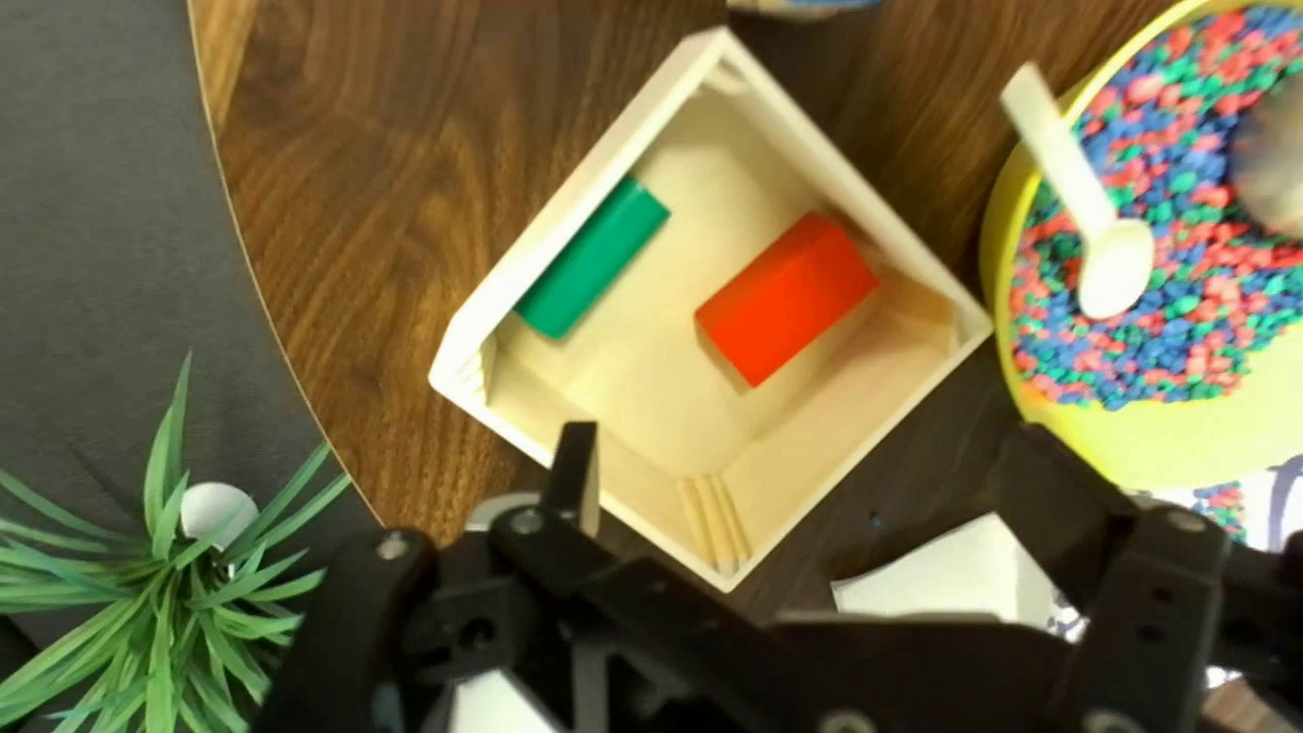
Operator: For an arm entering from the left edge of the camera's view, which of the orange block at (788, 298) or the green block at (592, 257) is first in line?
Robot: the green block
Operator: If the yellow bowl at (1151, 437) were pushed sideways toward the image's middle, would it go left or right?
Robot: left
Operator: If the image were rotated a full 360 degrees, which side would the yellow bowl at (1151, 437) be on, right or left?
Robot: right
